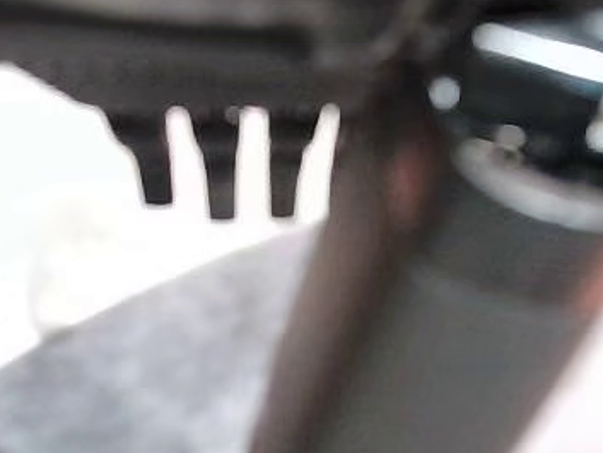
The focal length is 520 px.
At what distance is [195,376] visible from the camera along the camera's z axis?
519 millimetres

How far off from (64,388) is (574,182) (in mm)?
487

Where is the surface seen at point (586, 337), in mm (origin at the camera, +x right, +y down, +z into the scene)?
(33, 13, 63)

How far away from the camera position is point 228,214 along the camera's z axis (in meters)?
0.181

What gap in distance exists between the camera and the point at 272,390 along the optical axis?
97mm

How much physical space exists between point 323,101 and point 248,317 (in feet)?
1.705

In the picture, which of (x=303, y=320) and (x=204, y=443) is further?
(x=204, y=443)

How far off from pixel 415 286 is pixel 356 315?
0.035ft

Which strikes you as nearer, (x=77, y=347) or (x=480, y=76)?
(x=480, y=76)

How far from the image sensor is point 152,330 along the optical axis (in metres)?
0.508

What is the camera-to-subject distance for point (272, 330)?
0.581m

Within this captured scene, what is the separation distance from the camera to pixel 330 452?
7.7cm

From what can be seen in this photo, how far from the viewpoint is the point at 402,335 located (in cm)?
6.3

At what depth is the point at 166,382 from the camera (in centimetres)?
50.1

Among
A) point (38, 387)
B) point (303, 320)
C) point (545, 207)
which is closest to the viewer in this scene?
point (545, 207)

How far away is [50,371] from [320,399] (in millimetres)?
452

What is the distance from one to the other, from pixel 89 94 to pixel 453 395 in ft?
0.196

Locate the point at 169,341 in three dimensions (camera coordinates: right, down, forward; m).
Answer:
(-0.136, 0.117, 0.515)

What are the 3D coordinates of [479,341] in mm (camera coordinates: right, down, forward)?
(20, 13, 60)

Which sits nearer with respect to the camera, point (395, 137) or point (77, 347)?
point (395, 137)

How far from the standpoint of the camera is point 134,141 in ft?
0.432

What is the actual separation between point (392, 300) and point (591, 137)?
0.097ft

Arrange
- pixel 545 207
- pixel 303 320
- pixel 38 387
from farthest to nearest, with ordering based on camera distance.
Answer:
pixel 38 387 → pixel 303 320 → pixel 545 207
